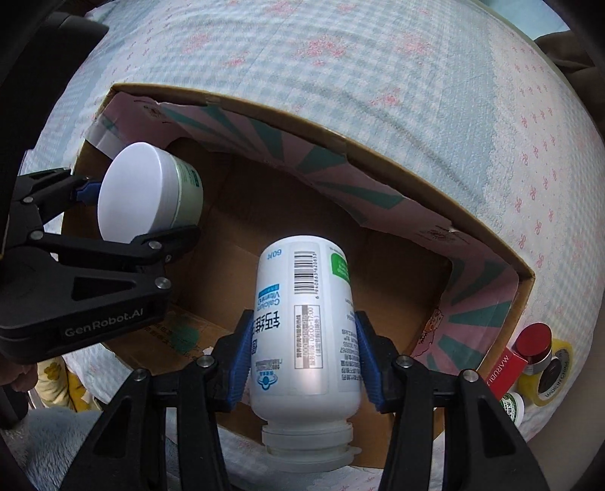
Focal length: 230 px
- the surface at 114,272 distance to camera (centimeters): 6
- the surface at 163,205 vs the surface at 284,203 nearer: surface at 163,205
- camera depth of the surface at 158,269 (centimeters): 9
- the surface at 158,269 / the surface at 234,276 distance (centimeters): 10
